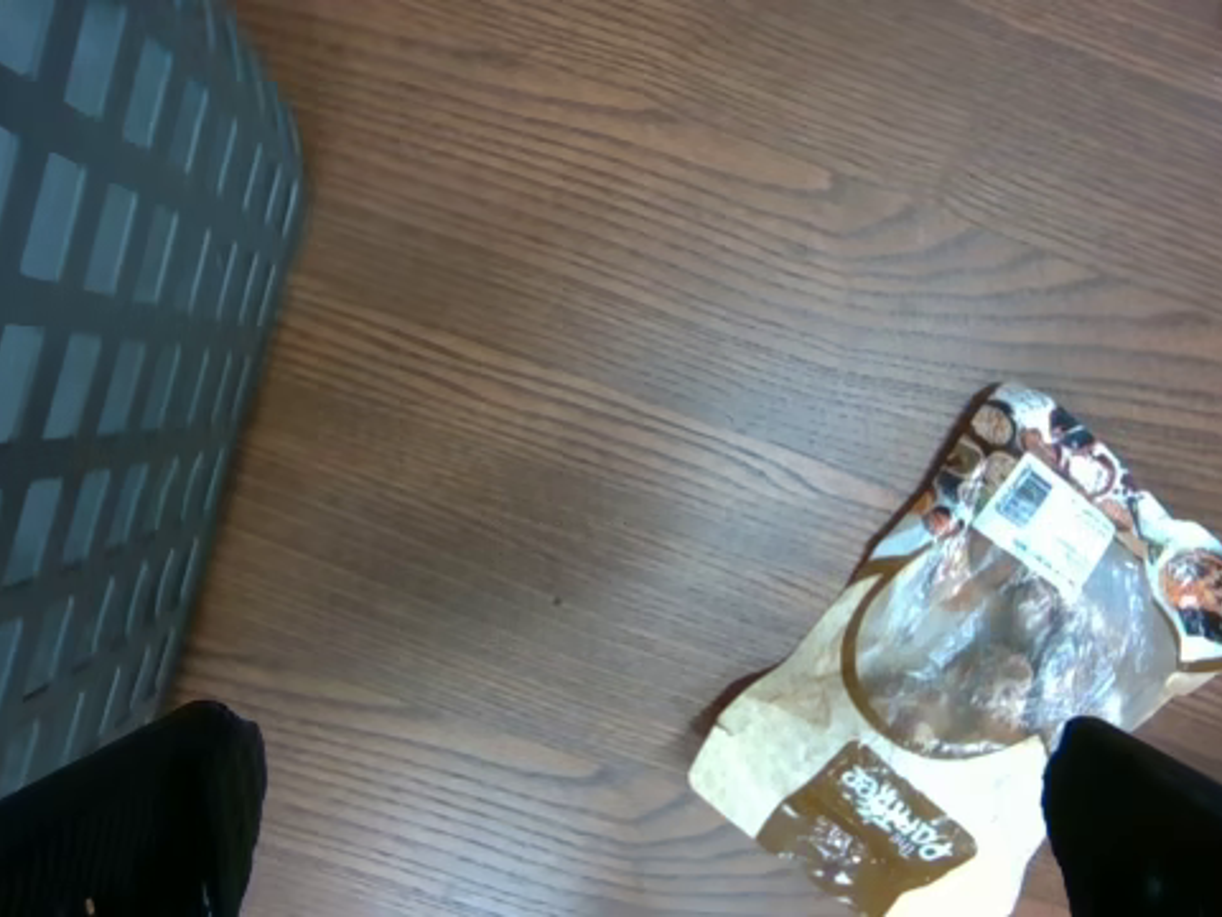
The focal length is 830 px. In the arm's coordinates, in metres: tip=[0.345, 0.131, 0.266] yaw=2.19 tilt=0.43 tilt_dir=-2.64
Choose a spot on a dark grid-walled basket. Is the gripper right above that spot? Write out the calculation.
Dark grid-walled basket: pixel (6, 383)
Going straight down, the gripper lands at: (609, 517)
Gap right in the picture ≈ -0.135 m
Gap up in the picture ≈ 0.046 m
Picture right, in the arm's axes = (cos(yaw), sin(yaw)) = (cos(2.19), sin(2.19)) = (-0.580, 0.814)
Picture up, in the arm's axes = (-sin(yaw), cos(yaw)) = (-0.814, -0.580)
Move = gap right × picture right + gap up × picture up = -0.135 × (-0.580, 0.814) + 0.046 × (-0.814, -0.580) = (0.041, -0.137) m
New position = tip + move = (0.345, 0.131) + (0.041, -0.137) = (0.386, -0.006) m
Length of the move = √(0.041² + (-0.137)²) = 0.143 m
Lined up (within 0.02 m)? 0.143 ≥ 0.02, so no
